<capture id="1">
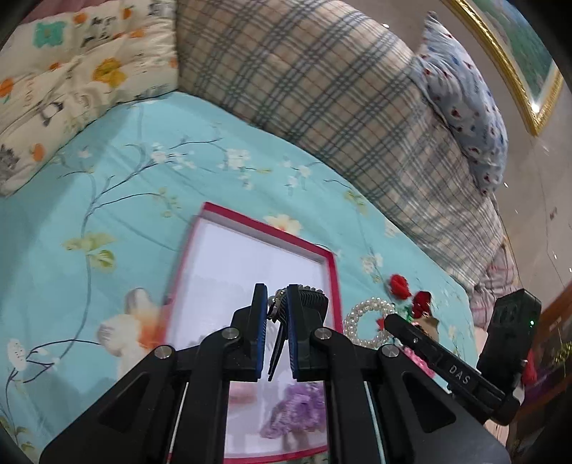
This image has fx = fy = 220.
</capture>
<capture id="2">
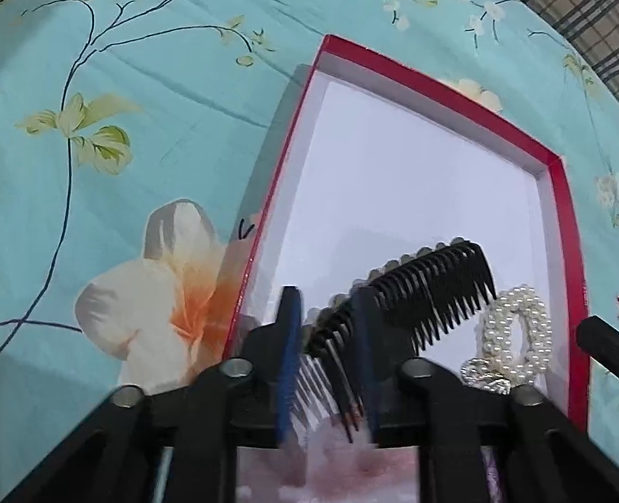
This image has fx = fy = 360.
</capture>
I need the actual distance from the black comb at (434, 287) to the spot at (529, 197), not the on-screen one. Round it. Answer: The distance separating the black comb at (434, 287) and the spot at (529, 197) is roughly 14 centimeters.
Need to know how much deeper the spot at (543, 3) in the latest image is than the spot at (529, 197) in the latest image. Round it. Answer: With the spot at (529, 197) in the latest image set to zero depth, the spot at (543, 3) in the latest image sits at 4 centimeters.
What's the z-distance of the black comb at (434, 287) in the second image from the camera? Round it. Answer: The image puts the black comb at (434, 287) in the second image at a depth of 17 centimeters.
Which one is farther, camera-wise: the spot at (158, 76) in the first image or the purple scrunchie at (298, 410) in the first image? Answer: Ranking the spot at (158, 76) in the first image and the purple scrunchie at (298, 410) in the first image by depth, the farther comes out as the spot at (158, 76) in the first image.
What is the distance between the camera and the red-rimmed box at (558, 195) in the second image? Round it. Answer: From the lens, the red-rimmed box at (558, 195) in the second image is about 23 centimeters away.
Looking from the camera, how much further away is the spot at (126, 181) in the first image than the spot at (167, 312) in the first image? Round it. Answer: The extra depth of the spot at (126, 181) in the first image over the spot at (167, 312) in the first image is 7 centimeters.
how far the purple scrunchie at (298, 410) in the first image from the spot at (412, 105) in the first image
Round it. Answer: Measured in 3D, the distance from the purple scrunchie at (298, 410) in the first image to the spot at (412, 105) in the first image is 55 centimeters.
